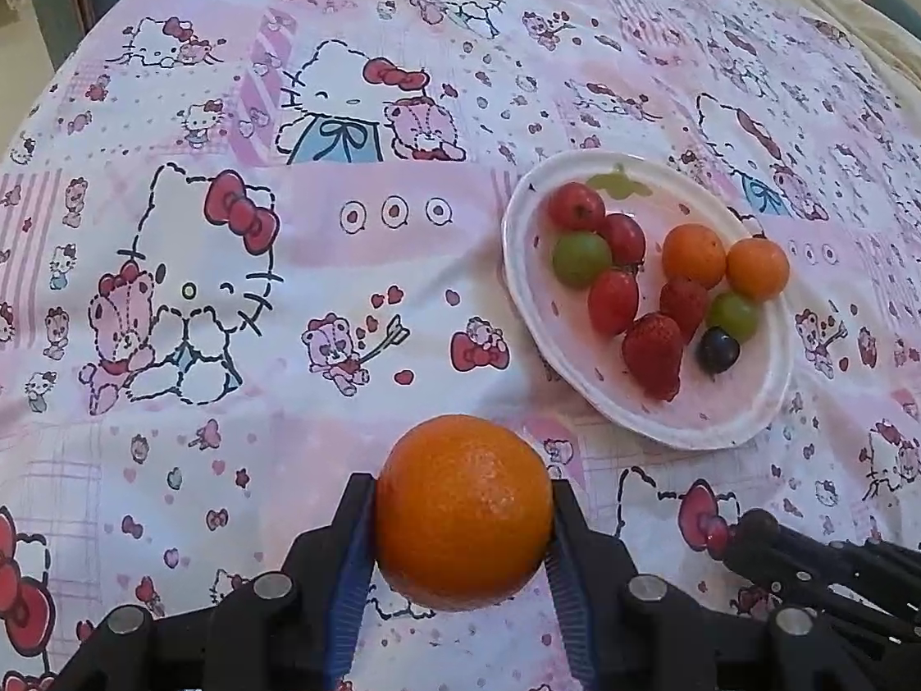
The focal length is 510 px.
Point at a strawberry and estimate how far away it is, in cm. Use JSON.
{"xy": [652, 345], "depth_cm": 24.1}
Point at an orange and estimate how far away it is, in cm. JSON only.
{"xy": [465, 509], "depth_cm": 9.8}
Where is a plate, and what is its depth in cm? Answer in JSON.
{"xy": [716, 412], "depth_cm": 25.2}
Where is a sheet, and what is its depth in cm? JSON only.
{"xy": [224, 267], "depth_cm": 22.0}
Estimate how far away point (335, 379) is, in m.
0.214
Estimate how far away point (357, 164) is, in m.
0.255
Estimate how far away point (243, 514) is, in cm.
17.6
